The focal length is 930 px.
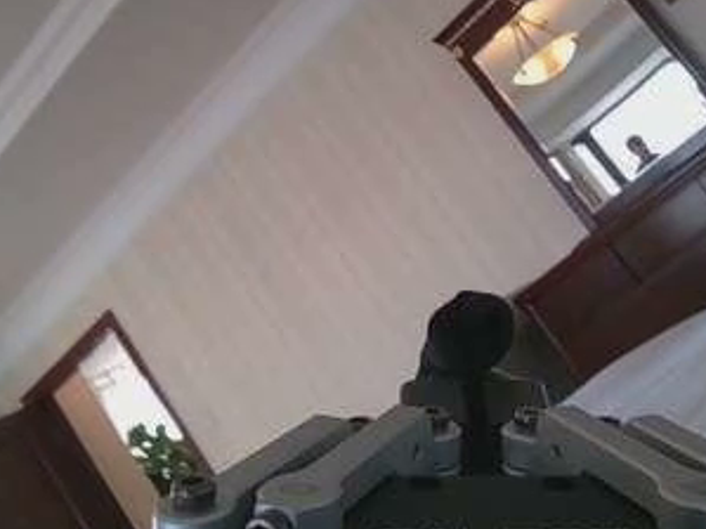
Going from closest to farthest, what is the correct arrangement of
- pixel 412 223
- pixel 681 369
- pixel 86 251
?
pixel 681 369 < pixel 412 223 < pixel 86 251

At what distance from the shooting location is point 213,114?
429.3cm

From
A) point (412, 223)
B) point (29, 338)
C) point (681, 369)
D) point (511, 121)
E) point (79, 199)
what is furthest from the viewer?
point (29, 338)

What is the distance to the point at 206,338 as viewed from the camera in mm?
4624

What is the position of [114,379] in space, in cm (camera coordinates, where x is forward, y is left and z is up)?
(517.8, 127.4, -60.8)

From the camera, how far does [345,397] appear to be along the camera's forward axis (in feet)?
13.787

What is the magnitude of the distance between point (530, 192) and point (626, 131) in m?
0.465

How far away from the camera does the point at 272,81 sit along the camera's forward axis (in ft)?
13.560

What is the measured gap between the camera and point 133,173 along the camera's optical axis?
4.511 metres

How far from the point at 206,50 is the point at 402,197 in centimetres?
103.5

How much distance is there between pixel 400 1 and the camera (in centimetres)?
373.4

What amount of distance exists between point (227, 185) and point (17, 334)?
68.31 inches

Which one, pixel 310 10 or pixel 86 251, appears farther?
pixel 86 251

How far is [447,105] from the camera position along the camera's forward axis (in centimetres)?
371.8

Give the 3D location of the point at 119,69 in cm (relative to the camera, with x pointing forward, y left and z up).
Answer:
(360.1, 89.7, 75.7)

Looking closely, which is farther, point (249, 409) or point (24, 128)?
point (249, 409)

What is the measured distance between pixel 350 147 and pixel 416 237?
487 mm

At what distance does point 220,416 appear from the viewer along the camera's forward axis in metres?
4.673

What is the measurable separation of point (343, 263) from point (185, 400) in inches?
48.24

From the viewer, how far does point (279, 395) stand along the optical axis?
446.0 centimetres

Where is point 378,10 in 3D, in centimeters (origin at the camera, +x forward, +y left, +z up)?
(379.3, -11.1, 106.0)

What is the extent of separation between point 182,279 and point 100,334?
668mm
